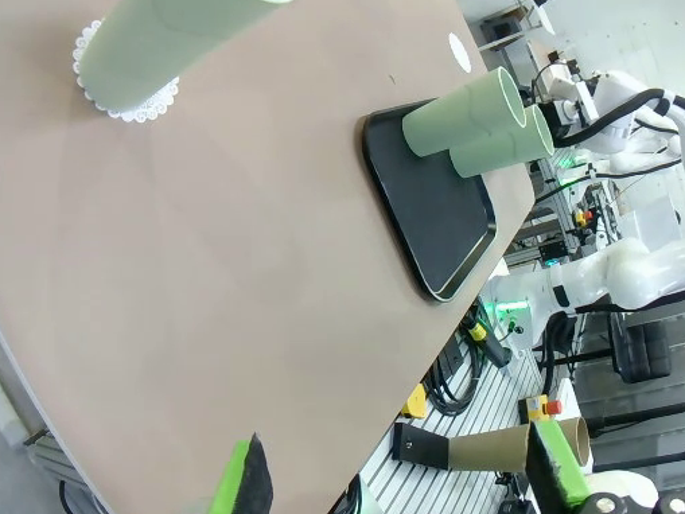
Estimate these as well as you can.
the pale green cup at pixel (485, 106) span across	0.070 meters
max dimension of the pale green cup at pixel (485, 106)	0.169 meters
which farther the black tray or the pale green cup at pixel (485, 106)	the black tray
